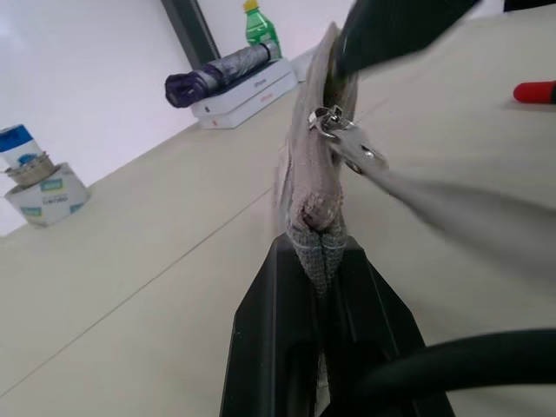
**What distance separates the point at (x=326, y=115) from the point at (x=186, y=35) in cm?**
92.5cm

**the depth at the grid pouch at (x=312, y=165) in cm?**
7.7cm

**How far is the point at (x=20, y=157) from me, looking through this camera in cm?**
46.7cm

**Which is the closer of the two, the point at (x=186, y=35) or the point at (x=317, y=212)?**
the point at (x=317, y=212)

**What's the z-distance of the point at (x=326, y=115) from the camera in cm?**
9.7cm

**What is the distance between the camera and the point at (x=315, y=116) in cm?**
9.6cm

